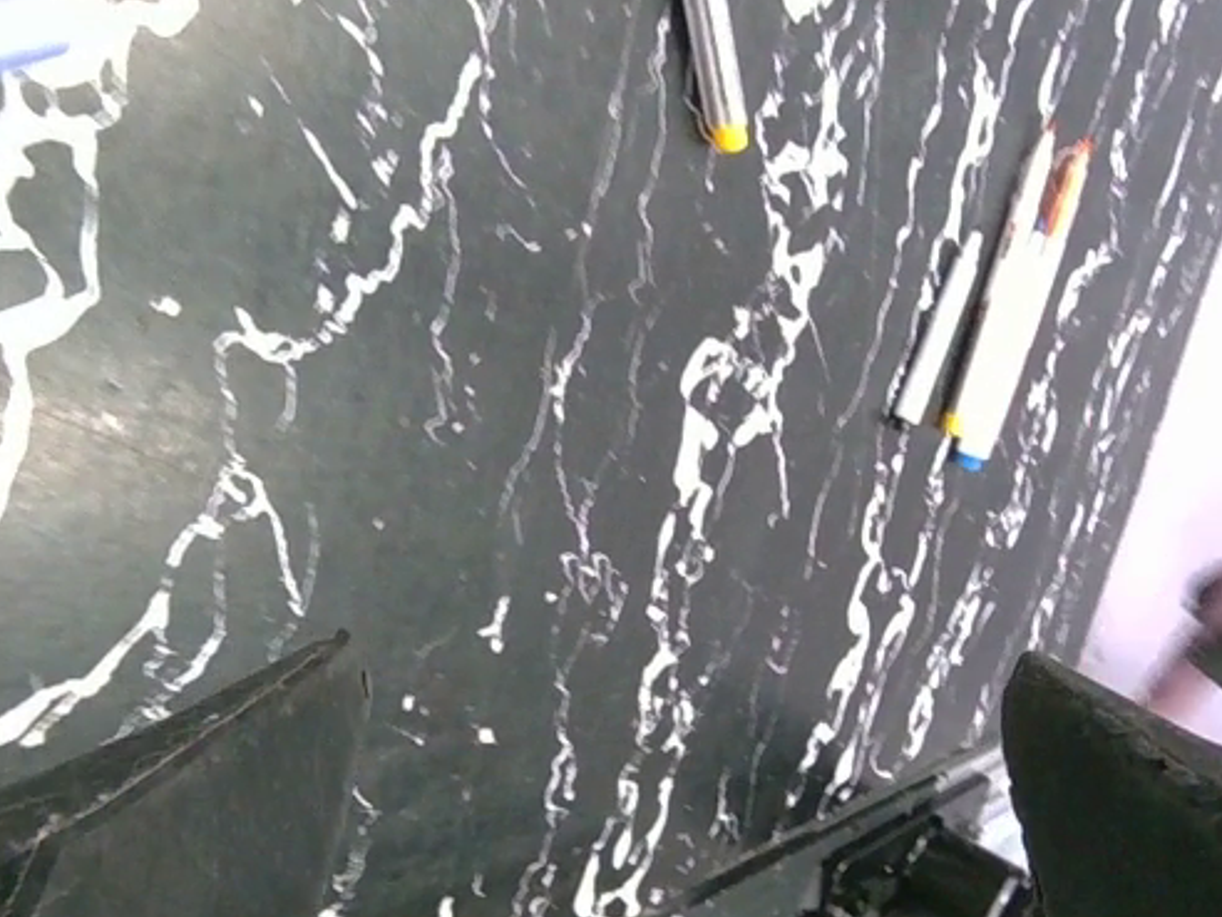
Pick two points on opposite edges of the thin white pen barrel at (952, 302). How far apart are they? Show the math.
Real size ~ 7.9 cm
Edges: (907, 421), (979, 233)
Size in the image = sqrt((979 - 907)**2 + (421 - 233)**2) = 201 px
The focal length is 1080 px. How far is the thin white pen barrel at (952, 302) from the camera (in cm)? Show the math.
Depth = focal length * real size / size in the image = 1080 * 7.9 / 201 = 42.4 cm
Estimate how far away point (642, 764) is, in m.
0.37
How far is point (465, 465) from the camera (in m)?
0.26
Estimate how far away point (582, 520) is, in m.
0.30
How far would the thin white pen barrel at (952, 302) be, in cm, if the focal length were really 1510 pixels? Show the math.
Depth = focal length * real size / size in the image = 1510 * 7.9 / 201 = 59.3 cm
